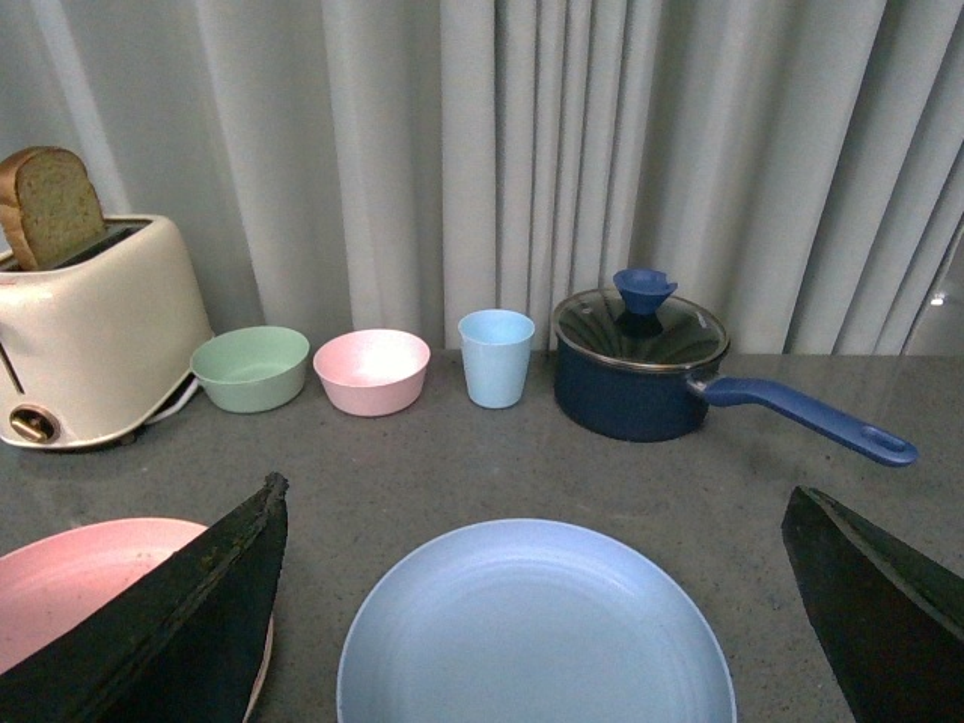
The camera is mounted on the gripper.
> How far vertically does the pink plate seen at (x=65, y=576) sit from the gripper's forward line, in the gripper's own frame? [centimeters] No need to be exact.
25 centimetres down
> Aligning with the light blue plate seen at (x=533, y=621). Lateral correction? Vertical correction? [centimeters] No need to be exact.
3 centimetres right, then 27 centimetres down
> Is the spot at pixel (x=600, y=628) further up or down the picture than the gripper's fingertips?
down
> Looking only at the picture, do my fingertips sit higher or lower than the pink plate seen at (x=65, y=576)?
higher
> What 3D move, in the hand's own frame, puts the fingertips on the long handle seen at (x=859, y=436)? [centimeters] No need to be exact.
26 centimetres right, then 18 centimetres down, then 27 centimetres forward
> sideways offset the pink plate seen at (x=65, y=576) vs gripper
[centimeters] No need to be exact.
29 centimetres left
